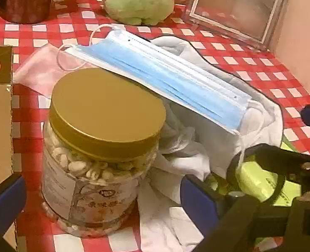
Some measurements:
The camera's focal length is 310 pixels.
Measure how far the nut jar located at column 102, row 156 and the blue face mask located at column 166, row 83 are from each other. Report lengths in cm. 11 centimetres
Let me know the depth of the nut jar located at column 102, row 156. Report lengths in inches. 9 inches
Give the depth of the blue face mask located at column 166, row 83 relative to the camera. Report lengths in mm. 292 millimetres
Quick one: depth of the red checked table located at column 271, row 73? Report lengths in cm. 65 centimetres
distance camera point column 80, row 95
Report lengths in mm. 237 millimetres
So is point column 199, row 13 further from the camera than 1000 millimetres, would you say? No
